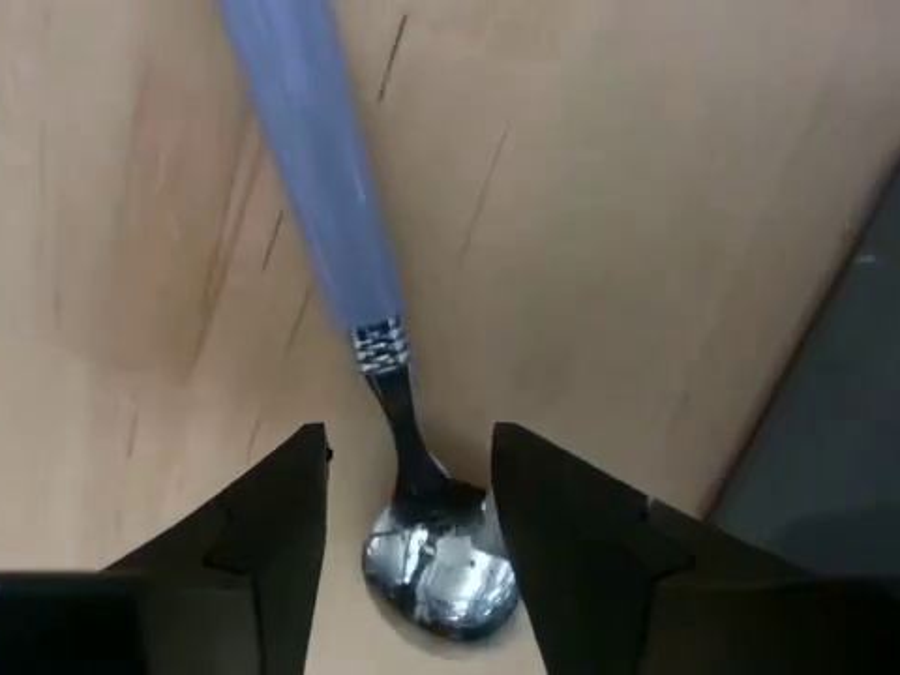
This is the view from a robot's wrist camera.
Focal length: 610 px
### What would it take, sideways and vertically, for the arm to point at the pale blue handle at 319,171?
17 millimeters left, 47 millimeters up

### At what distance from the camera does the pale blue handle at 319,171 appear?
93 millimeters

